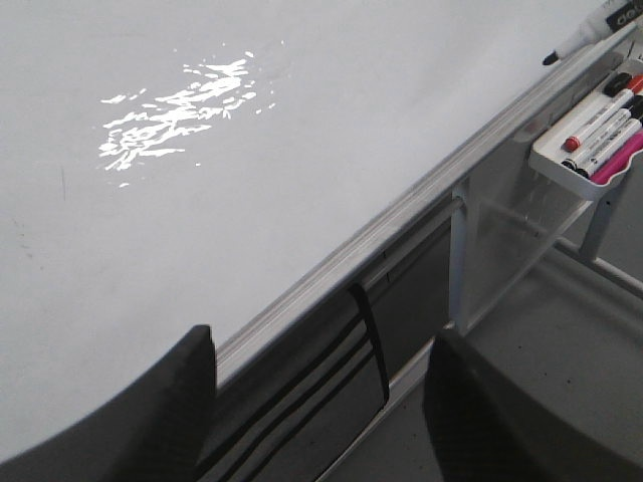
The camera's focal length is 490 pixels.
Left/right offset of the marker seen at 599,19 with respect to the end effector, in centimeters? Close to 12.8 cm right.
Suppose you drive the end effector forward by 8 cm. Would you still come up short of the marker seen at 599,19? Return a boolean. true
